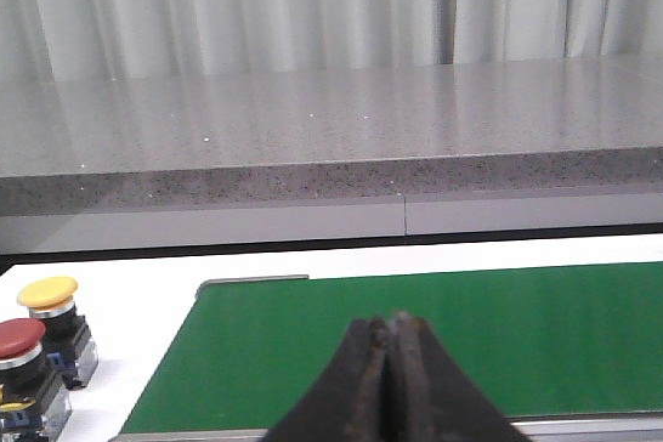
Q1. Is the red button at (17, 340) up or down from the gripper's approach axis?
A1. down

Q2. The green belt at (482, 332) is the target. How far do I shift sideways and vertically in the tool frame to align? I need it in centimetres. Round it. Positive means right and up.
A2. [+6, -11]

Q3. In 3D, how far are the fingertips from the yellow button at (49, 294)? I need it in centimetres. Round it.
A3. 37

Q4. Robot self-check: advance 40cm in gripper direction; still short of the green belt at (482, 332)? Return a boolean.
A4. false

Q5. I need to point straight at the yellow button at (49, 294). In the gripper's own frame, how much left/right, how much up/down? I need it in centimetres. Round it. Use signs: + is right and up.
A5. [-22, -12]

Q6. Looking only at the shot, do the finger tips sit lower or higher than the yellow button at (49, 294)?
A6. lower

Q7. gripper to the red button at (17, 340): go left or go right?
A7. left

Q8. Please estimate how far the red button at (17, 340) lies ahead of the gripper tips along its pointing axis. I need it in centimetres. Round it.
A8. 22

